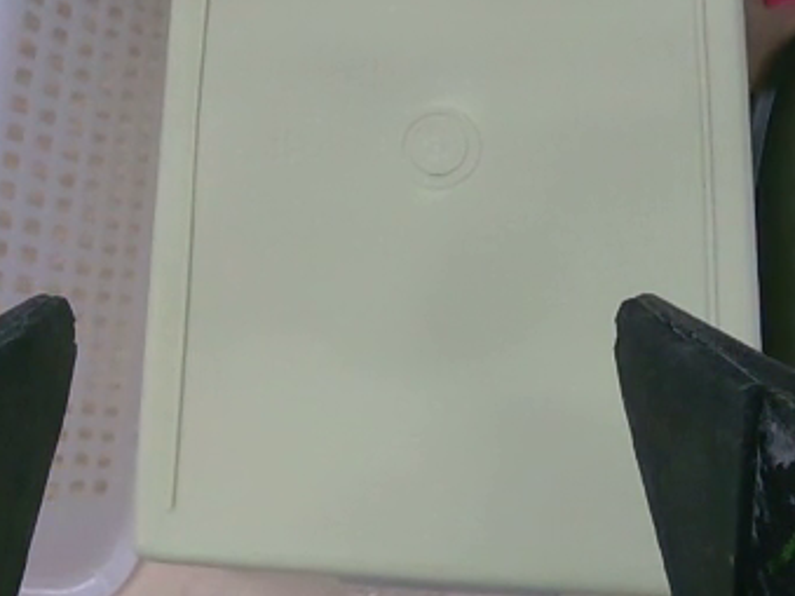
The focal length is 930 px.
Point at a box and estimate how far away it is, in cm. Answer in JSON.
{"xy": [442, 146], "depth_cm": 29.2}
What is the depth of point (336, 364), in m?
0.29
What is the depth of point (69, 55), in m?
0.32
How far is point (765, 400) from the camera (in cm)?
9.8
